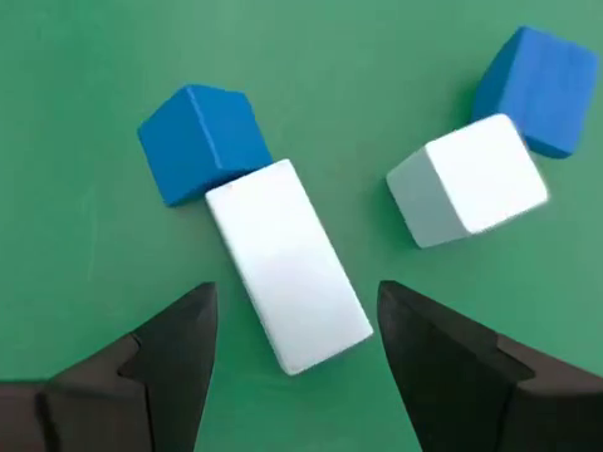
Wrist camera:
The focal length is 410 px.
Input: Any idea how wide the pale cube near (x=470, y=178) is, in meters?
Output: 0.029 m
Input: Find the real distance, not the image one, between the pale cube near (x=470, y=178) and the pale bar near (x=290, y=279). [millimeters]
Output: 57 mm
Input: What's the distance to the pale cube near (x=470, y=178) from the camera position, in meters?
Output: 0.112 m
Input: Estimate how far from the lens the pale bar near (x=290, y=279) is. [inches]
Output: 4.6 in
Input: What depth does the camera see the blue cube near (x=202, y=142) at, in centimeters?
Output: 11.9 cm
